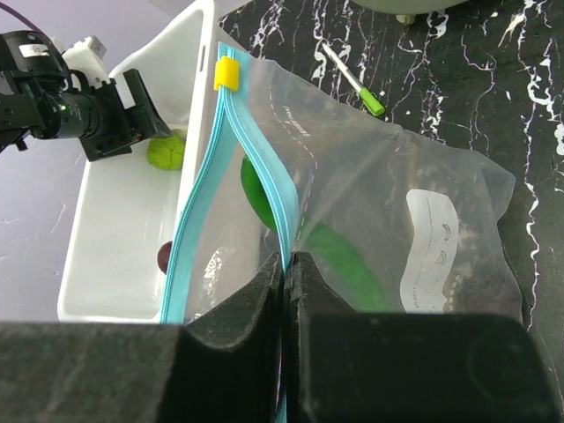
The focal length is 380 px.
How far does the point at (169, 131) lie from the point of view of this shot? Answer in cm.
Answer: It's roughly 64.0 centimetres from the lens.
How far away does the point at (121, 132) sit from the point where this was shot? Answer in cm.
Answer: Roughly 56.7 centimetres.
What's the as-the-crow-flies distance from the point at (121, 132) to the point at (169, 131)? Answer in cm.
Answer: ~8.9 centimetres
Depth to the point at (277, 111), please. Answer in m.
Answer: Roughly 0.189 metres.
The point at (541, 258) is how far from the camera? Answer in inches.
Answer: It's 11.5 inches away.
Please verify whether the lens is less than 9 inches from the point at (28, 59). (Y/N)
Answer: N
